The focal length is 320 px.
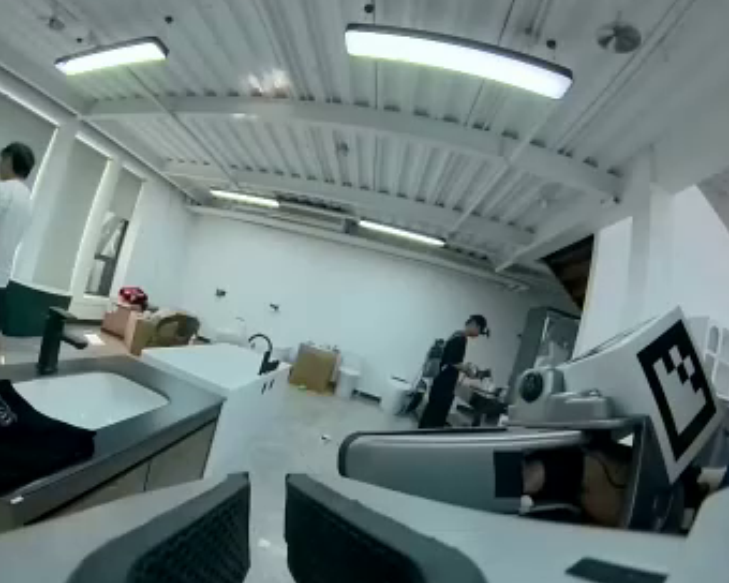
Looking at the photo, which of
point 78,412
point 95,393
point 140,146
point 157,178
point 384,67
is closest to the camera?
point 78,412

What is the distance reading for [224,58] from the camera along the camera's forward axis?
2183mm

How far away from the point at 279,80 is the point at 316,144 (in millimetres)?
1041

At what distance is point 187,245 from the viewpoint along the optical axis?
4986 millimetres

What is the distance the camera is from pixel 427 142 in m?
2.698

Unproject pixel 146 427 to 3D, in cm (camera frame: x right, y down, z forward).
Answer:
(-48.3, 31.5, 58.5)

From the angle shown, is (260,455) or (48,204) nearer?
(260,455)

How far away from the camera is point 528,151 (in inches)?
103.18

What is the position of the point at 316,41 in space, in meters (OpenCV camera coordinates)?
(-0.231, -1.747, 1.988)

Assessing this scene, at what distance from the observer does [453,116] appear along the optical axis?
2.582m

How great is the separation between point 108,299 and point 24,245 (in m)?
1.806

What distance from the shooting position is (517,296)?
17.990ft

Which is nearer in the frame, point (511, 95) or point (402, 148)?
point (511, 95)

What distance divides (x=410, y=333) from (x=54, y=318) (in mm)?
5006

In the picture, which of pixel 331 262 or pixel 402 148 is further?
pixel 331 262

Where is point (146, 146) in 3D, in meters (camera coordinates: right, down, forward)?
(-3.032, -2.245, 3.856)

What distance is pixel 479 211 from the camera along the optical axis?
421.8 centimetres

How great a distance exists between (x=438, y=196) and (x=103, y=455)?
4.191 metres

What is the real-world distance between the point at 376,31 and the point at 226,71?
5.215ft

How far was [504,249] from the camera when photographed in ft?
16.048

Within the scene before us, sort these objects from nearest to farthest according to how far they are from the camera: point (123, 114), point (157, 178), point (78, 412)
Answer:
point (78, 412) < point (123, 114) < point (157, 178)

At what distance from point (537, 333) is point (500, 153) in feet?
7.694

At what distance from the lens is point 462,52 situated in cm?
149.7
